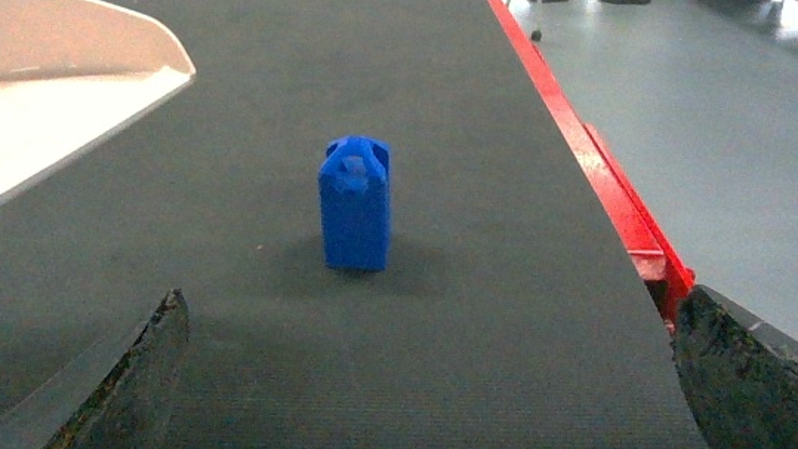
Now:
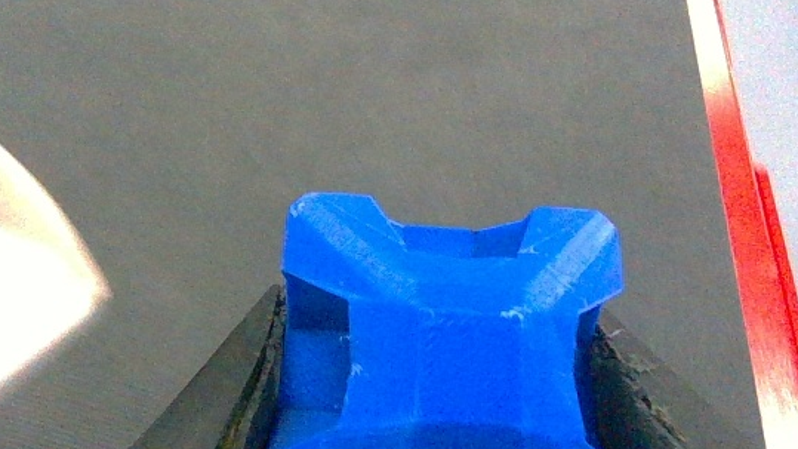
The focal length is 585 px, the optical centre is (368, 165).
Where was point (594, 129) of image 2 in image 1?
[439, 111]
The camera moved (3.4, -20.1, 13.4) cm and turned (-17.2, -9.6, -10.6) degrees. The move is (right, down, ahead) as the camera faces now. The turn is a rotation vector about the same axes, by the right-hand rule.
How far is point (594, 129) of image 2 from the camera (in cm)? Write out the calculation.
Same point in image 1: (439, 111)
Lens distortion: small
With the camera's turn undone = (439, 111) rotated by (17.2, 9.6, 10.6) degrees = (579, -56)
Shift in y = -56 - 129 = -185 px
Pixels from centre = -56 - 165 = -221 px
Depth = (focal length · move down - pixels from centre · move ahead) / shift = (585 · (-20.1) - (-221) · 13.4) / (-185) = (-11758.5 - (-2961.4)) / (-185) = -8797.1 / (-185) = 47.6 cm
